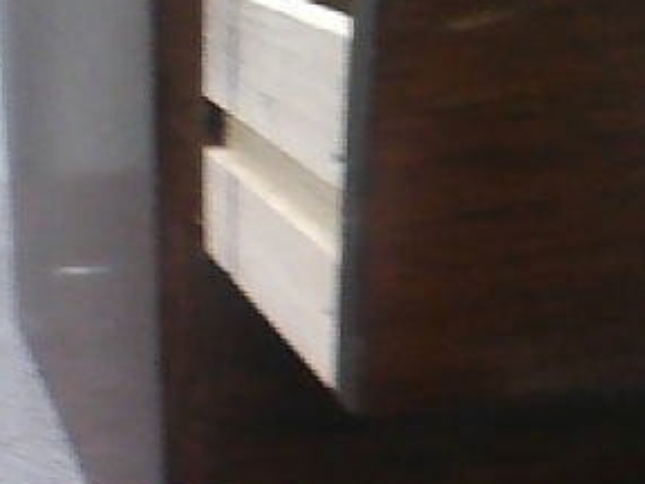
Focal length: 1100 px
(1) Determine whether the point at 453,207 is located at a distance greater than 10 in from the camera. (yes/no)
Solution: no
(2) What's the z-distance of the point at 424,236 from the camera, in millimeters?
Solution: about 171 mm
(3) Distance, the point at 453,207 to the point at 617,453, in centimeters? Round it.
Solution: about 17 cm
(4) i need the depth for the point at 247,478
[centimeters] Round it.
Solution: about 28 cm
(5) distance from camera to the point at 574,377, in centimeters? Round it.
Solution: about 19 cm
